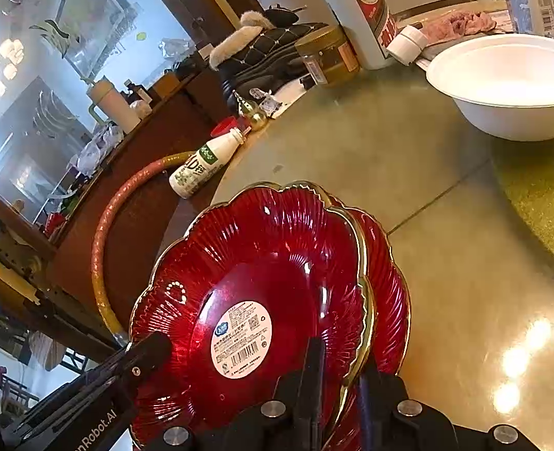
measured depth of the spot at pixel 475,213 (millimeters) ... 209
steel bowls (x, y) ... Not found.
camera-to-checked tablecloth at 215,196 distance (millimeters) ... Checked tablecloth not visible.
